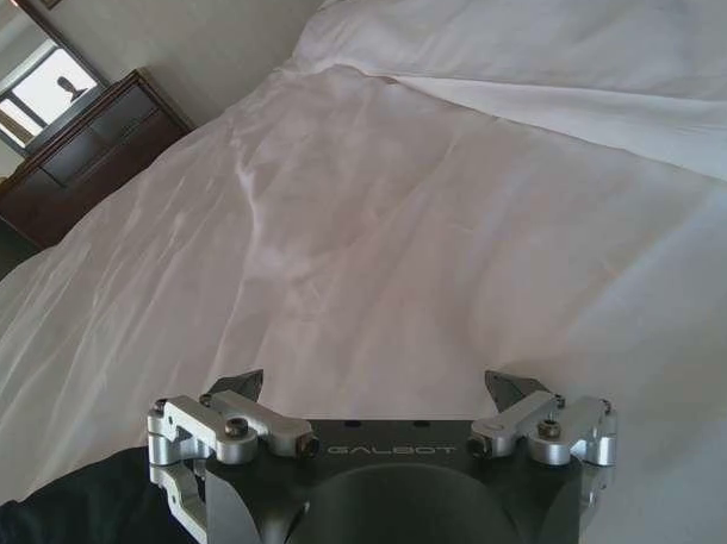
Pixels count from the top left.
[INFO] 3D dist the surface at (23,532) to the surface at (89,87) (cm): 304.4
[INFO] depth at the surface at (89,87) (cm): 270.9
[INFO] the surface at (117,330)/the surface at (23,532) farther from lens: surface at (117,330)
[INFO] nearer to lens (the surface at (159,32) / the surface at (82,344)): surface at (82,344)
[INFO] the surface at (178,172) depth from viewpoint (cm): 100.3
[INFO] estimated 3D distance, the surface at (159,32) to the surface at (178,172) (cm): 226.8
